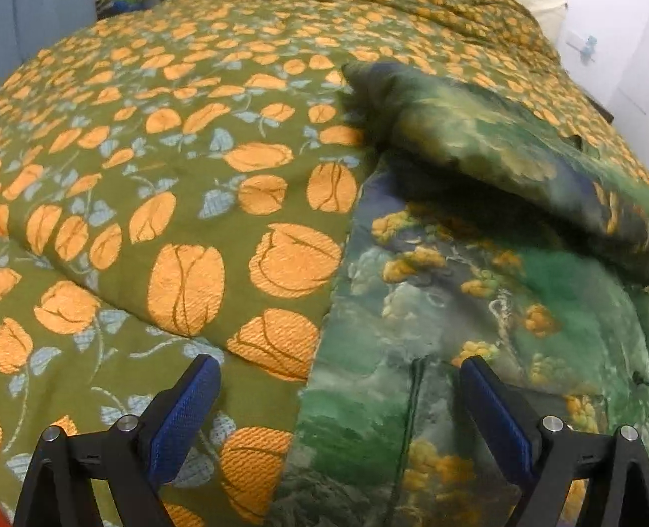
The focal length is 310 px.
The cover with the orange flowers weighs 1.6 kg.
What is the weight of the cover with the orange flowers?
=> 1.6 kg
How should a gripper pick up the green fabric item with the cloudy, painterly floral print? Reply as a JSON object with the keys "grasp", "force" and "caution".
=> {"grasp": "pinch a raised fold or an edge of the fabric", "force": "gentle but firm enough to stop slipping", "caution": "avoid gripping the cover underneath as well"}
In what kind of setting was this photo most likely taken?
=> On a bed, in a bedroom
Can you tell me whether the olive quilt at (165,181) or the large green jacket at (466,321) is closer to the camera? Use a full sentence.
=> Of the two, the olive quilt at (165,181) and the large green jacket at (466,321), the one nearest the camera is the large green jacket.
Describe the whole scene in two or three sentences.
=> A green cover printed with orange tulip-like flowers and pale blue leaves is spread across most of the view. On its right side lies a crumpled fabric item in mottled greens and dark blue with yellow flowers. Two black gripper fingers with blue pads reach in from the bottom of the photo.
